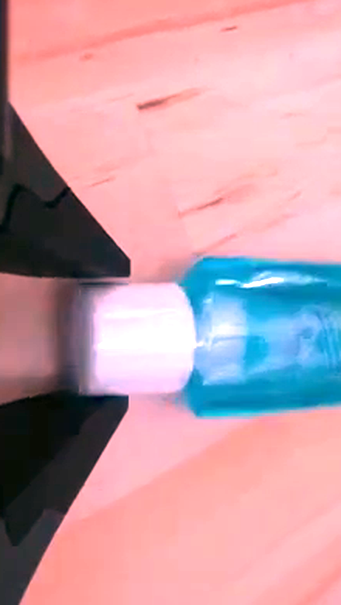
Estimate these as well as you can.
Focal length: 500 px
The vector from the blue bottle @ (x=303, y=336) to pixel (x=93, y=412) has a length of 4.5 cm.
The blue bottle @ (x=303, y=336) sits 10.4 cm from the camera.
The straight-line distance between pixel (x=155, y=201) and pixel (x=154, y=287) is 2.9 cm.
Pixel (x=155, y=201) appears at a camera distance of 11.8 cm.
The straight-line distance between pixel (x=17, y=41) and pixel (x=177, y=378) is 7.8 cm.
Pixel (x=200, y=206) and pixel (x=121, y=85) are 3.3 cm apart.
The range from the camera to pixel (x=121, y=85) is 11.5 cm.
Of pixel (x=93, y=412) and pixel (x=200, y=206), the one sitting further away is pixel (x=200, y=206).
